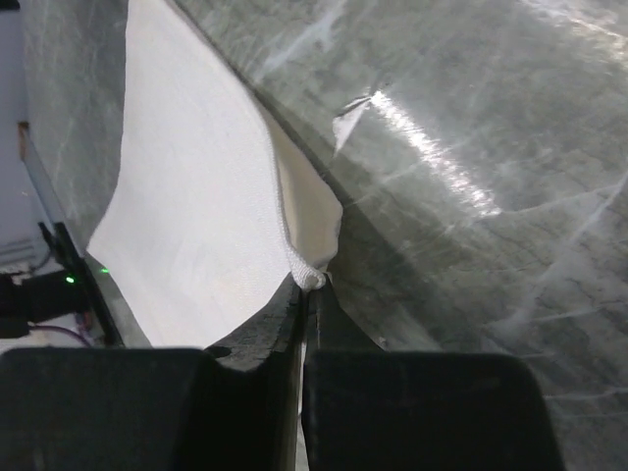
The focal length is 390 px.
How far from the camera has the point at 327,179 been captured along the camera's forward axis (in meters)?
0.167

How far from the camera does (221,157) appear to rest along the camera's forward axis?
211mm

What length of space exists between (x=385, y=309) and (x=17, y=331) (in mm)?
507

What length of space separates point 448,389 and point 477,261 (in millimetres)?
104

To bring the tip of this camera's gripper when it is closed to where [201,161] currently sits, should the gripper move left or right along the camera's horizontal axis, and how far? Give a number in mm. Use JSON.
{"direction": "left", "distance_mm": 65}

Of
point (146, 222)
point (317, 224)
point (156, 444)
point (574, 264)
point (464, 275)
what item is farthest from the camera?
point (146, 222)

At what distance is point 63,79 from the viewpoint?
40.7cm

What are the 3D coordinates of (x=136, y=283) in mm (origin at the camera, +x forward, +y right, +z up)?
(346, -166, -45)

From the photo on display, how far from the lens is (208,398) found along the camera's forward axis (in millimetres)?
35

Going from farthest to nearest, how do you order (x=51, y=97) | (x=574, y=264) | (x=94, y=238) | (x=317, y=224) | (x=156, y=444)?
(x=51, y=97) → (x=94, y=238) → (x=317, y=224) → (x=574, y=264) → (x=156, y=444)

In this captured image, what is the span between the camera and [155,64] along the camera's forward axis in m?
0.245

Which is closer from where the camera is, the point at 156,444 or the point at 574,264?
the point at 156,444

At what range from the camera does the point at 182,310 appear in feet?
0.942

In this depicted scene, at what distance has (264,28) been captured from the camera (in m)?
0.173

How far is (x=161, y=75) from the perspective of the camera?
0.243 metres

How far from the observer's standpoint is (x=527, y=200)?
4.42 inches

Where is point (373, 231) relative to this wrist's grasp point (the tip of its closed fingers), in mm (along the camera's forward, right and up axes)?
(6, 26, 19)

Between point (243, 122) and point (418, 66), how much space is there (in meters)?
0.095

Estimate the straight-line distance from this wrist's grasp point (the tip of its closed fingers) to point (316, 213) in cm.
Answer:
2.7

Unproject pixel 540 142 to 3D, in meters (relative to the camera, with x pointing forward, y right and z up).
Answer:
(0.107, 0.061, 0.025)

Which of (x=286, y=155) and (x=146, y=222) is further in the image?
(x=146, y=222)

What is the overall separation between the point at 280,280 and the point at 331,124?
0.079 meters

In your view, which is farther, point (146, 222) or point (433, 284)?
point (146, 222)

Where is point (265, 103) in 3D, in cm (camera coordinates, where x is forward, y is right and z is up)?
(18.4, -2.7, 6.2)

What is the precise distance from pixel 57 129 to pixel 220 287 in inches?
15.19

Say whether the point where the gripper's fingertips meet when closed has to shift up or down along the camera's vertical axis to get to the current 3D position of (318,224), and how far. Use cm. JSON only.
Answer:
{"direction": "up", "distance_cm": 2.2}

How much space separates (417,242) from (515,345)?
47 millimetres
